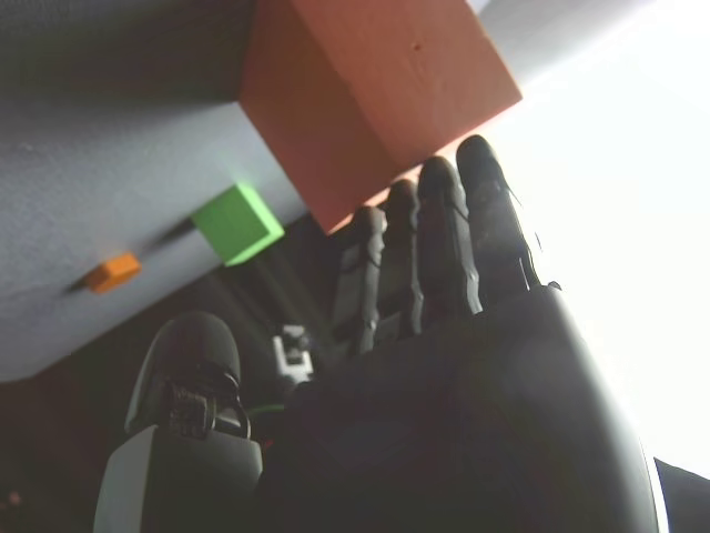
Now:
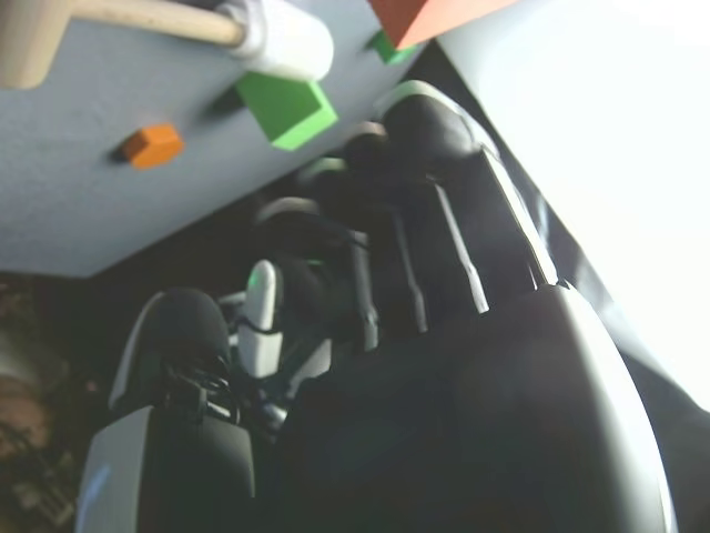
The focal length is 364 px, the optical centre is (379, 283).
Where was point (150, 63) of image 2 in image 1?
[117, 224]
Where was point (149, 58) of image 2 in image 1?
[116, 221]
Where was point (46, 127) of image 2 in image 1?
[19, 284]
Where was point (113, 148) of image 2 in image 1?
[75, 281]
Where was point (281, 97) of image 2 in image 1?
[232, 226]
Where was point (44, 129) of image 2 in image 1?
[17, 285]
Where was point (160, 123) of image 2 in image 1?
[120, 255]
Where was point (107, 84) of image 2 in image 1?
[78, 246]
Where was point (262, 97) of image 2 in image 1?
[215, 226]
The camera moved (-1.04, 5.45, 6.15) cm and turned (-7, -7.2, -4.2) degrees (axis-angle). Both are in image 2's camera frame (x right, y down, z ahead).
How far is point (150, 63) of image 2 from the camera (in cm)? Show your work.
In image 1: (117, 224)
Lens distortion: small
Corrected for the turn = (117, 224) rotated by (7, 7.2, 4.2) degrees = (181, 167)
Parallax in y = 167 - 63 = 104 px
Pixels from centre = 167 - 283 = -116 px
Depth = (focal length * move down - pixels from centre * move ahead) / parallax = (364 * 5.45 - (-116) * 6.15) / 104 = (1983.8 - (-713.4)) / 104 = 2697.2 / 104 = 25.9 cm
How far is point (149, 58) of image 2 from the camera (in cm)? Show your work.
In image 1: (116, 221)
Lens distortion: small
Corrected for the turn = (116, 221) rotated by (7, 7.2, 4.2) degrees = (180, 164)
Parallax in y = 164 - 58 = 106 px
Pixels from centre = 164 - 283 = -119 px
Depth = (focal length * move down - pixels from centre * move ahead) / parallax = (364 * 5.45 - (-119) * 6.15) / 106 = (1983.8 - (-731.85)) / 106 = 2715.65 / 106 = 25.6 cm
